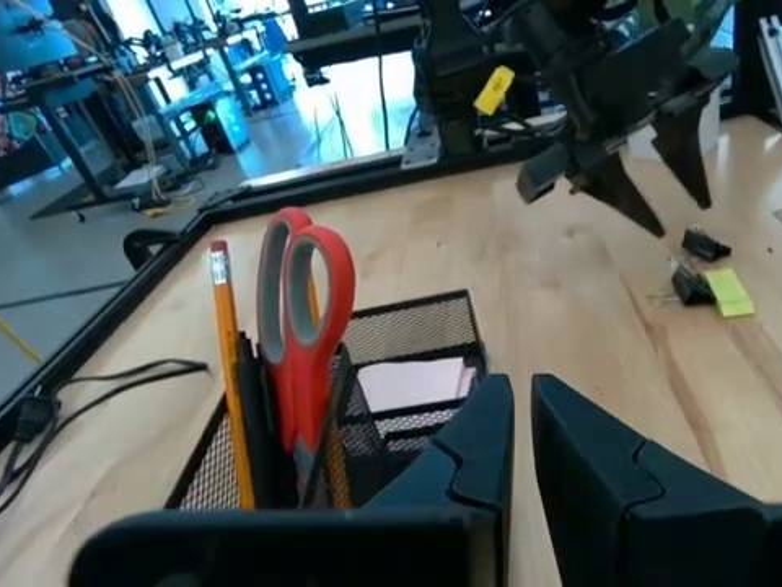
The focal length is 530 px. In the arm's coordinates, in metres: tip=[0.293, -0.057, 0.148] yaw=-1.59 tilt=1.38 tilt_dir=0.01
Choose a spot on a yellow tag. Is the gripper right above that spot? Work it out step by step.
Yellow tag: pixel (735, 307)
Spot straight below the gripper: below the picture
Gap right in the picture ≈ 0.144 m
Gap up in the picture ≈ 0.210 m
Picture right, in the arm's axes = (cos(yaw), sin(yaw)) = (cos(-1.59), sin(-1.59)) = (-0.019, -1.000)
Picture up, in the arm's axes = (-sin(yaw), cos(yaw)) = (1.000, -0.019)
Move = gap right × picture right + gap up × picture up = 0.144 × (-0.019, -1.000) + 0.210 × (1.000, -0.019) = (0.207, -0.148) m
Target = tip + move = (0.293, -0.057) + (0.207, -0.148) = (0.500, -0.205) m
Distance to move = √(0.207² + (-0.148)²) = 0.254 m
Lined up (within 0.02 m)? 0.254 ≥ 0.02, so no
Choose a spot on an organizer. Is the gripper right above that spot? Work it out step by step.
Organizer: pixel (421, 328)
Spot straight below the gripper: below the picture
Gap right in the picture ≈ -0.073 m
Gap up in the picture ≈ 0.254 m
Picture right, in the arm's axes = (cos(yaw), sin(yaw)) = (cos(-1.59), sin(-1.59)) = (-0.019, -1.000)
Picture up, in the arm's axes = (-sin(yaw), cos(yaw)) = (1.000, -0.019)
Move = gap right × picture right + gap up × picture up = -0.073 × (-0.019, -1.000) + 0.254 × (1.000, -0.019) = (0.255, 0.068) m
Target = tip + move = (0.293, -0.057) + (0.255, 0.068) = (0.548, 0.011) m
Distance to move = √(0.255² + 0.068²) = 0.264 m
Lined up (within 0.02 m)? 0.264 ≥ 0.02, so no
